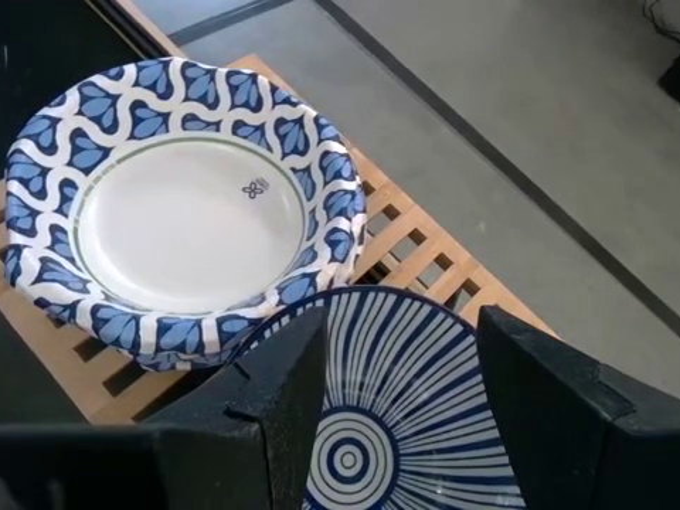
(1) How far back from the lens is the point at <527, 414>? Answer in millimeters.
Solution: approx. 79mm
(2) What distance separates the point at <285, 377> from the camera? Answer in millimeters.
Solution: approx. 71mm
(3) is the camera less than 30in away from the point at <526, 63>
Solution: no
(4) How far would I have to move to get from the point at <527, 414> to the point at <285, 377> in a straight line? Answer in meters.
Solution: approx. 0.043m
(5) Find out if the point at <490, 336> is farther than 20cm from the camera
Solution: no
